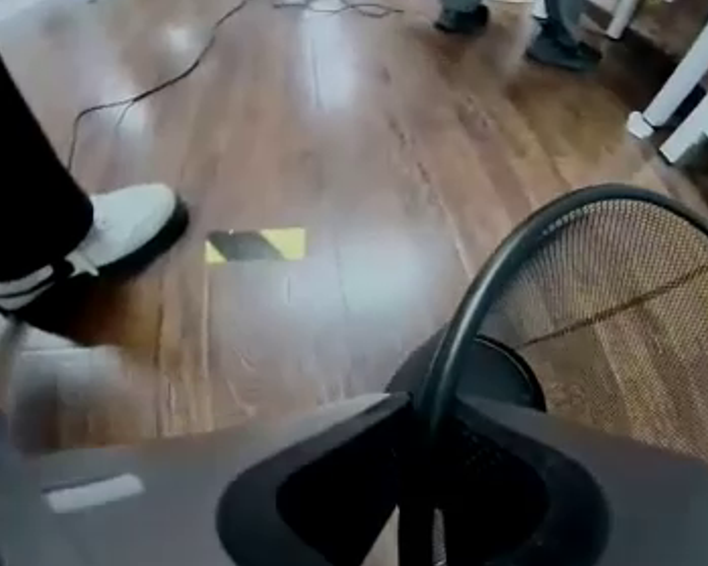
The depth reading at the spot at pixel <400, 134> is 54.0 cm.
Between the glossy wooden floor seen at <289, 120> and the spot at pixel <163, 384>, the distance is 49.6 cm.
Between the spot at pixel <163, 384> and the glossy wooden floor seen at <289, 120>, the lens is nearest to the spot at pixel <163, 384>.
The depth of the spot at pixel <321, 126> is 55.8 cm.
